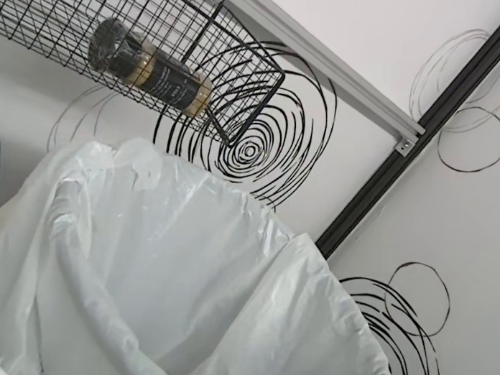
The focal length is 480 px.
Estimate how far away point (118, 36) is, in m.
0.371
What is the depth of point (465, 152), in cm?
85.8
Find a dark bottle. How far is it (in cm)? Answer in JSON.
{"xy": [125, 56], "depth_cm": 37.8}
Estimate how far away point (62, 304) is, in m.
0.225
